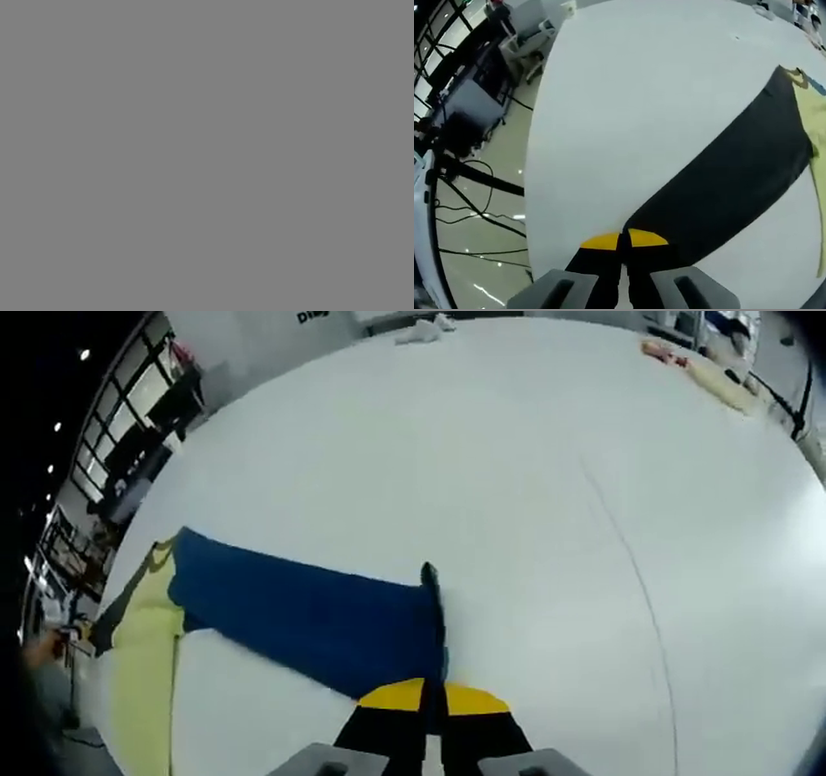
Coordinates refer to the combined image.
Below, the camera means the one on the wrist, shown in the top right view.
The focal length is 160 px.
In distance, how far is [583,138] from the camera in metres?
0.215

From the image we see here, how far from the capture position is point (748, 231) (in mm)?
123

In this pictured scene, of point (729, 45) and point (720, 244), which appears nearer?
point (720, 244)

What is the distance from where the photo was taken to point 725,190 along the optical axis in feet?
0.427

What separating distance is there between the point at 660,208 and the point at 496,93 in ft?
6.667

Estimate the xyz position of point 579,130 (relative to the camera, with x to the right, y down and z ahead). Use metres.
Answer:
(-0.055, -0.034, 0.221)

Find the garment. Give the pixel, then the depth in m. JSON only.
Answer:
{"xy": [732, 179], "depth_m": 0.132}

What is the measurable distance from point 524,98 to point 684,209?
194.9cm

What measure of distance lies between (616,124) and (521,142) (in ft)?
4.596

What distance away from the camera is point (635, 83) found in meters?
0.235

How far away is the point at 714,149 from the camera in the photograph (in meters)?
0.149

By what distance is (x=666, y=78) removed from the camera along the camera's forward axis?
228mm

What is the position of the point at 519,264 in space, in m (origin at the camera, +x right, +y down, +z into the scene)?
(-0.808, 0.879, 0.894)

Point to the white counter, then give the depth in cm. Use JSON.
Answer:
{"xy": [625, 88], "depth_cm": 23.6}

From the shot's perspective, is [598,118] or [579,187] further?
[598,118]

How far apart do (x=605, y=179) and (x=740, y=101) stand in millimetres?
228

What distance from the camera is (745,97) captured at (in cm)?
18.6

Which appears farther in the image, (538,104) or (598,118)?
(538,104)

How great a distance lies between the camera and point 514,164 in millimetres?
1205
